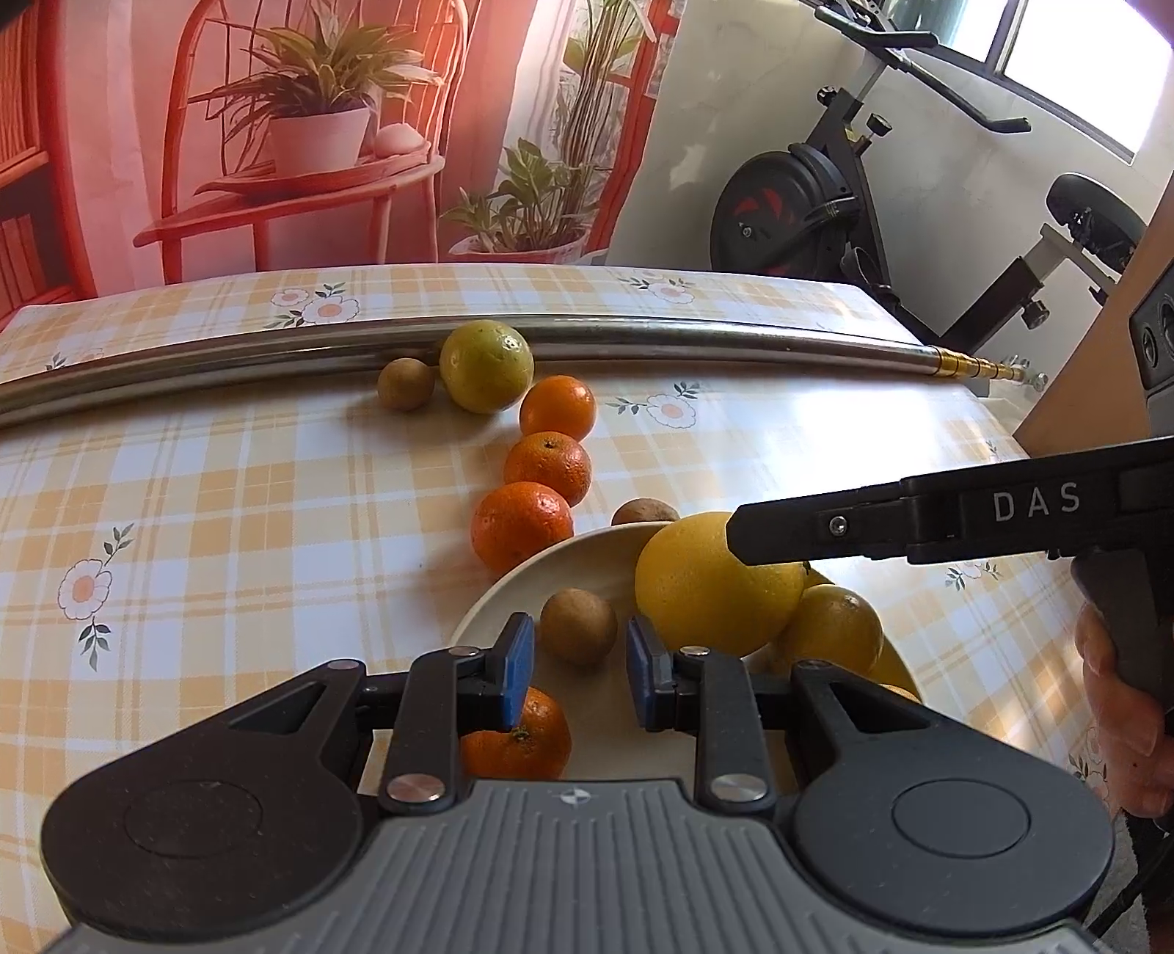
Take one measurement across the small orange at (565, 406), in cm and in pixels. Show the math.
Actual size ≈ 3.5 cm
Edge pixels: (522, 402), (596, 410)
Size in the image = sqrt((596 - 522)^2 + (410 - 402)^2) = 74 px
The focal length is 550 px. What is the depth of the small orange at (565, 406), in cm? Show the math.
Depth = focal length * actual size / size in the image = 550 * 3.5 / 74 = 26.0 cm
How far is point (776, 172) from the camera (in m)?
1.08
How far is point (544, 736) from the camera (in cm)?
14.9
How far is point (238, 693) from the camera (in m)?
0.16
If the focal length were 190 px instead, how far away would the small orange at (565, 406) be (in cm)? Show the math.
Depth = focal length * actual size / size in the image = 190 * 3.5 / 74 = 9.0 cm
